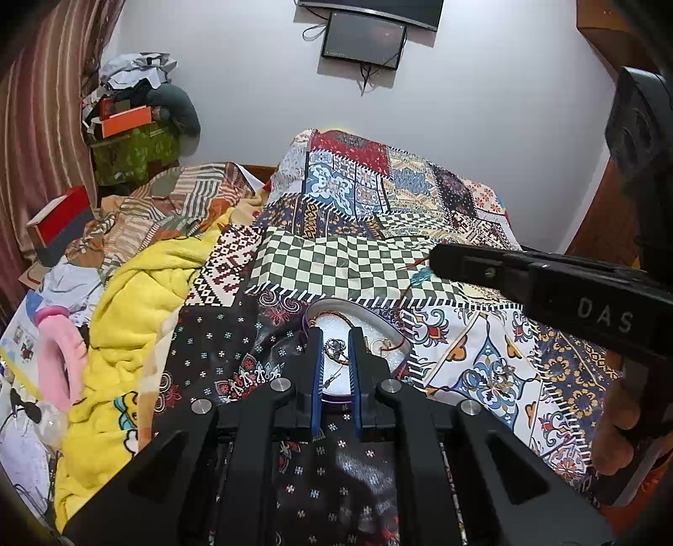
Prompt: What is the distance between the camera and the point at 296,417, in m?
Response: 0.067 m.

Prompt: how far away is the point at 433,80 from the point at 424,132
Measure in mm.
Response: 332 mm.

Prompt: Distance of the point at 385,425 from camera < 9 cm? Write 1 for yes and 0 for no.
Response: 1

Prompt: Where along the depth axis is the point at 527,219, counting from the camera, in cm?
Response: 159.1 cm.

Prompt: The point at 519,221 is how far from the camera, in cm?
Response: 160.9 cm.

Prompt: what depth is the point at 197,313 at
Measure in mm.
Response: 235 mm.

